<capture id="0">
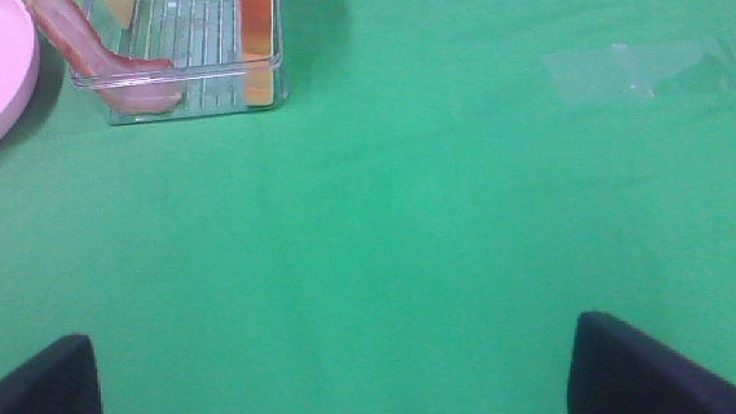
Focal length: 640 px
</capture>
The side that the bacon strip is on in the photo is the left.
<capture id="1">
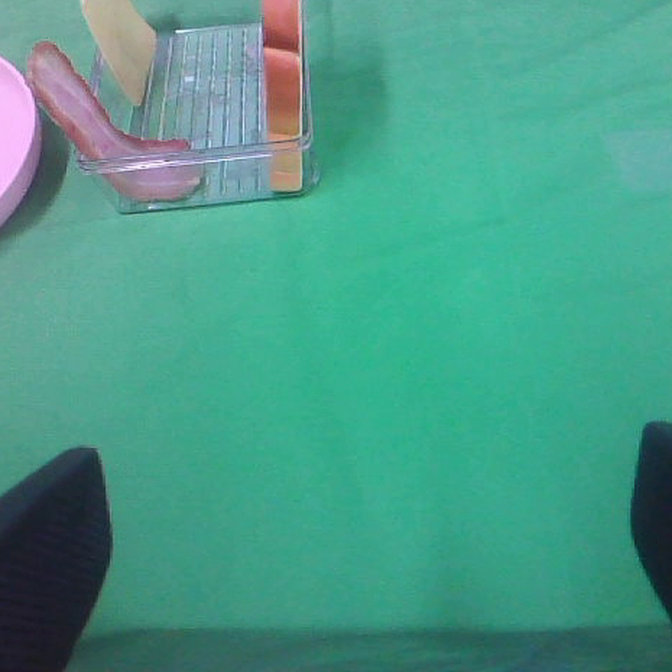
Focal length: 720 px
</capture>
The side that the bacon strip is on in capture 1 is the left.
